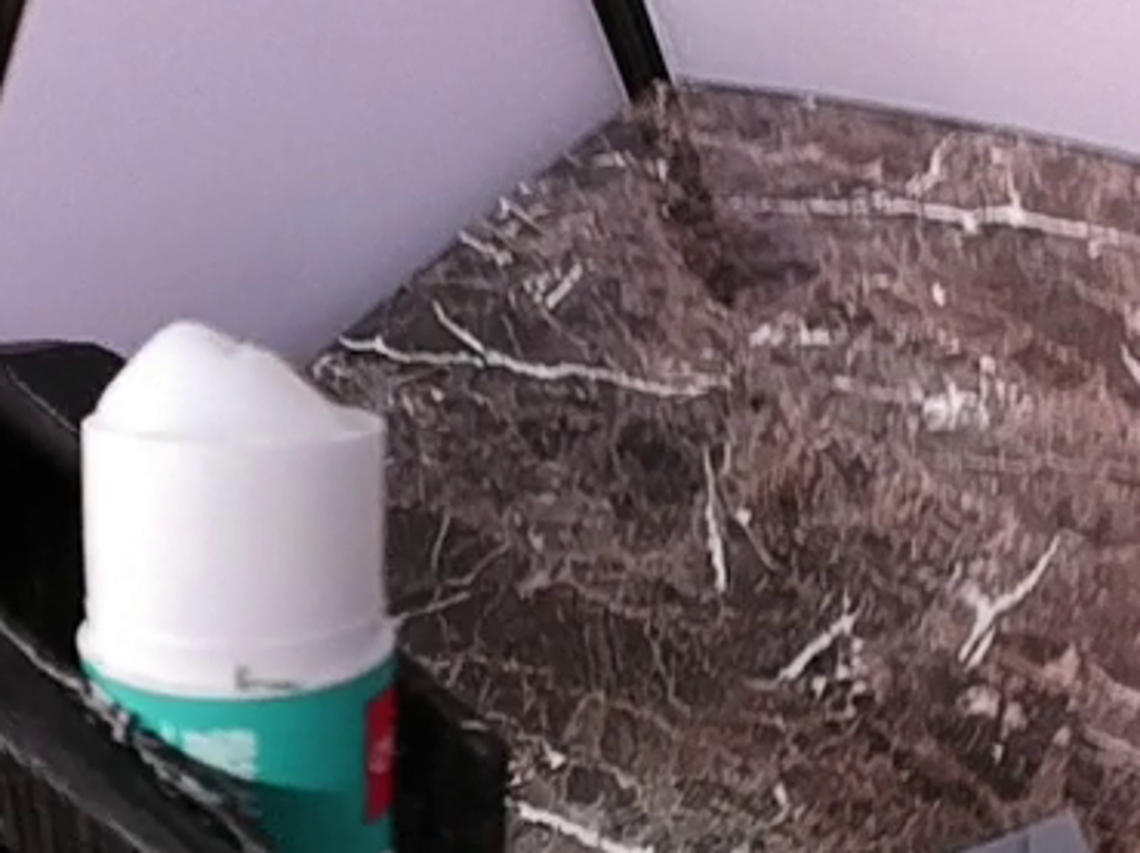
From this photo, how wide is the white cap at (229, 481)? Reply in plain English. Around 2.0 centimeters, I'd say.
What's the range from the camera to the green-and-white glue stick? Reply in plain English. It's roughly 6.5 centimeters from the lens.
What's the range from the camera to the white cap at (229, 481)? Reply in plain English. About 6.3 centimeters.
